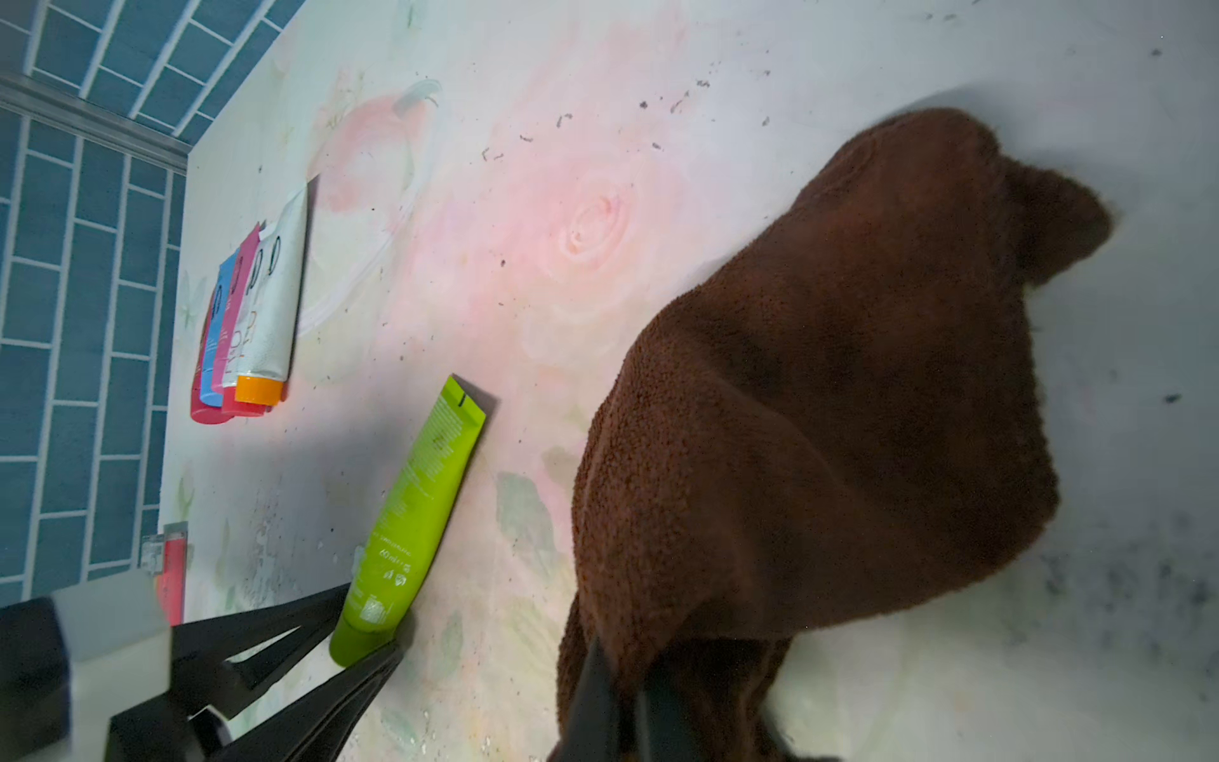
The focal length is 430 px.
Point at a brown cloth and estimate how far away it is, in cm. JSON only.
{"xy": [810, 382], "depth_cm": 11.1}
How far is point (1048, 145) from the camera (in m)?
0.113
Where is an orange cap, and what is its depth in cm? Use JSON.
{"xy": [256, 390], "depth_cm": 33.7}
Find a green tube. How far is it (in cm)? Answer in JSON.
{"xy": [408, 530], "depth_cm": 21.7}
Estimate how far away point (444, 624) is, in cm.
22.5
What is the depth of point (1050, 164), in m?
0.112
